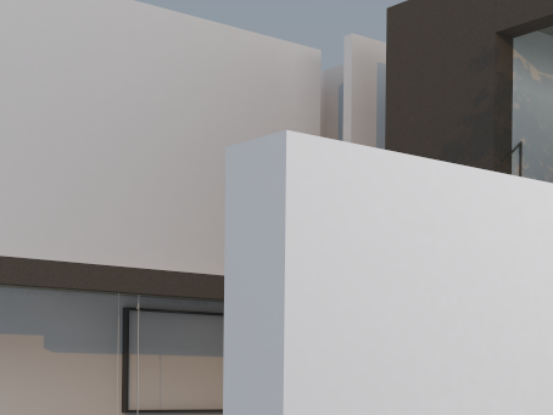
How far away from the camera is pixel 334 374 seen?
16.8 ft

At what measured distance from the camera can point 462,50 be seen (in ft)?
42.1

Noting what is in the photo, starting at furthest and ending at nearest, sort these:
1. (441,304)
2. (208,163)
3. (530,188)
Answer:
(208,163)
(530,188)
(441,304)

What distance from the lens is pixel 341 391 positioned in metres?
5.14

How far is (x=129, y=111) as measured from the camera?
44.5 feet

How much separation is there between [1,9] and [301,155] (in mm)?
8418

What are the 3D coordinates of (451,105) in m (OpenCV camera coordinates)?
(2.03, -1.17, 12.84)

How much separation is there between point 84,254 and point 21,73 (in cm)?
216

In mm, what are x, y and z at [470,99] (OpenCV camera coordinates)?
(2214, -1213, 12617)

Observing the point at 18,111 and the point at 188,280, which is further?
the point at 18,111

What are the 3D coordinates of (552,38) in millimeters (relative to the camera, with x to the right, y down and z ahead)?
(3235, -1952, 13091)

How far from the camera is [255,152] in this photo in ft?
17.4

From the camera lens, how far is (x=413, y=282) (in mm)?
5520

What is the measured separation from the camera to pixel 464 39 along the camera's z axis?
12807 mm

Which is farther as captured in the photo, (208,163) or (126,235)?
(208,163)

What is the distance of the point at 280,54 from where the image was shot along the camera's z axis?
1515 cm

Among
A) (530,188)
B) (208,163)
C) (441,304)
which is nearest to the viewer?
(441,304)

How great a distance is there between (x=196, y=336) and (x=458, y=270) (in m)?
8.31

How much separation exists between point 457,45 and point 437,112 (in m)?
0.77

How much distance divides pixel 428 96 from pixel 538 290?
285 inches

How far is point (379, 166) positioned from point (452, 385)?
1.22m

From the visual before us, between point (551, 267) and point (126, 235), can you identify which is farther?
point (126, 235)

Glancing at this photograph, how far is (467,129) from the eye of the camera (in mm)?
12603
